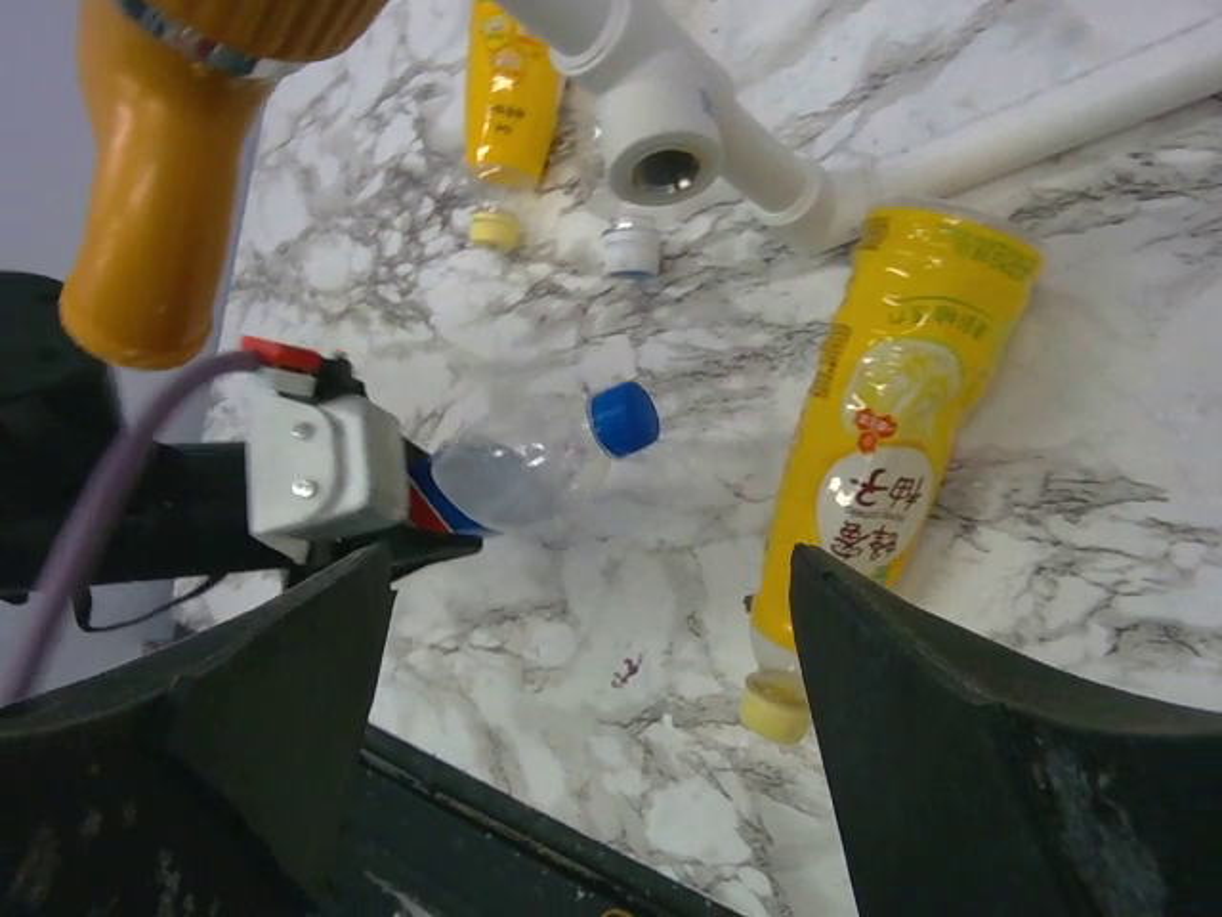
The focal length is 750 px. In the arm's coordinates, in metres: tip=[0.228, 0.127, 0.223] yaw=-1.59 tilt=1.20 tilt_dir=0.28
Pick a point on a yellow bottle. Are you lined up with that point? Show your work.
Yellow bottle: pixel (944, 277)
Spot straight below the gripper: (923, 597)
Error right in the picture ≈ 0.041 m
Error up in the picture ≈ 0.103 m
Picture right, in the arm's axes = (cos(yaw), sin(yaw)) = (cos(-1.59), sin(-1.59)) = (-0.019, -1.000)
Picture up, in the arm's axes = (-sin(yaw), cos(yaw)) = (1.000, -0.019)
Move = error right × picture right + error up × picture up = 0.041 × (-0.019, -1.000) + 0.103 × (1.000, -0.019) = (0.102, -0.043) m
Target = tip + move = (0.228, 0.127) + (0.102, -0.043) = (0.330, 0.084) m
Distance to move = √(0.102² + (-0.043)²) = 0.111 m
Lined up (within 0.02 m)? 0.111 ≥ 0.02, so no
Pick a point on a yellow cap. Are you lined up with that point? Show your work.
Yellow cap: pixel (774, 707)
Spot straight below the gripper: (923, 597)
Error right in the picture ≈ -0.054 m
Error up in the picture ≈ -0.043 m
Picture right, in the arm's axes = (cos(yaw), sin(yaw)) = (cos(-1.59), sin(-1.59)) = (-0.019, -1.000)
Picture up, in the arm's axes = (-sin(yaw), cos(yaw)) = (1.000, -0.019)
Move = error right × picture right + error up × picture up = -0.054 × (-0.019, -1.000) + (-0.043) × (1.000, -0.019) = (-0.042, 0.055) m
Target = tip + move = (0.228, 0.127) + (-0.042, 0.055) = (0.186, 0.182) m
Distance to move = √((-0.042)² + 0.055²) = 0.069 m
Lined up (within 0.02 m)? 0.069 ≥ 0.02, so no
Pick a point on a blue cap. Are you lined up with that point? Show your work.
Blue cap: pixel (625, 425)
Spot straight below the gripper: (923, 597)
Error right in the picture ≈ -0.084 m
Error up in the picture ≈ 0.071 m
Picture right, in the arm's axes = (cos(yaw), sin(yaw)) = (cos(-1.59), sin(-1.59)) = (-0.019, -1.000)
Picture up, in the arm's axes = (-sin(yaw), cos(yaw)) = (1.000, -0.019)
Move = error right × picture right + error up × picture up = -0.084 × (-0.019, -1.000) + 0.071 × (1.000, -0.019) = (0.073, 0.083) m
Target = tip + move = (0.228, 0.127) + (0.073, 0.083) = (0.301, 0.210) m
Distance to move = √(0.073² + 0.083²) = 0.111 m
Lined up (within 0.02 m)? 0.111 ≥ 0.02, so no
